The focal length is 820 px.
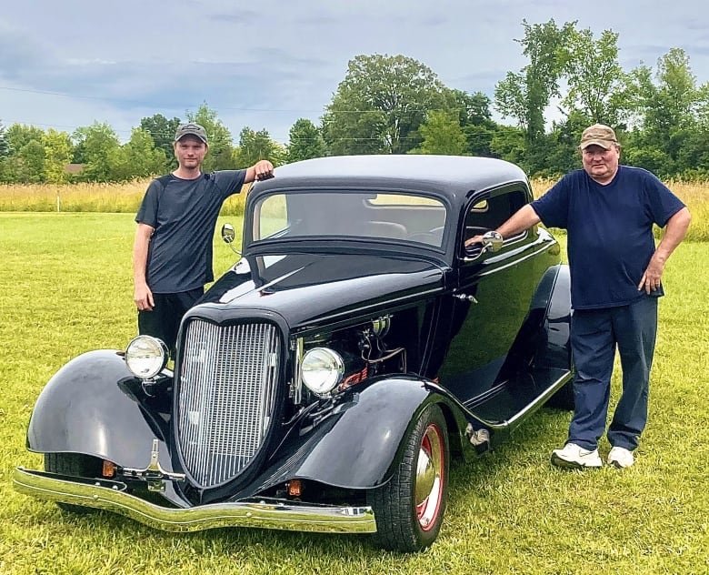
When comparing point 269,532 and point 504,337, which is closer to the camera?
point 269,532

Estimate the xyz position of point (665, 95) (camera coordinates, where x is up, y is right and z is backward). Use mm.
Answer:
(12500, 20338, -53438)

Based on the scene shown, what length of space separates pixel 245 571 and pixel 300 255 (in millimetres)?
2023

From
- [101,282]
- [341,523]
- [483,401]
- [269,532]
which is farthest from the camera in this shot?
[101,282]

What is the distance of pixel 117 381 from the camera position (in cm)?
440

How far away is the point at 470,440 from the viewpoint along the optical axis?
4.45m

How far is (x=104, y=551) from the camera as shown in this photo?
393 centimetres

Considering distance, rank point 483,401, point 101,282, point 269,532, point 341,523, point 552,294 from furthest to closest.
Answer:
1. point 101,282
2. point 552,294
3. point 483,401
4. point 269,532
5. point 341,523

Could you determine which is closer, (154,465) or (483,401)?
(154,465)

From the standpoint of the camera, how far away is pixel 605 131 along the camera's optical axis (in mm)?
5133

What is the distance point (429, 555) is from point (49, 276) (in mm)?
11872

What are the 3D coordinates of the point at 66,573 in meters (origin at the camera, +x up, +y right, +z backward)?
(-1.31, -1.32, -3.75)

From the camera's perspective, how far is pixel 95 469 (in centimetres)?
438

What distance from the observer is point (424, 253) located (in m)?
5.04

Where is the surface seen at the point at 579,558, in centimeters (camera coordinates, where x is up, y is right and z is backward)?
(-130, 109, -395)

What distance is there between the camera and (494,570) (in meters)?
3.81

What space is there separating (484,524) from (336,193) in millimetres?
2278

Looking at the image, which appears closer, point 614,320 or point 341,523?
point 341,523

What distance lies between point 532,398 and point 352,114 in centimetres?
7650

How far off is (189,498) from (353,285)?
1.40 metres

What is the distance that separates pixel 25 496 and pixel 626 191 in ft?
13.2

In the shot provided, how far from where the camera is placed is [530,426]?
620 cm

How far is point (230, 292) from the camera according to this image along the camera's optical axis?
445 centimetres
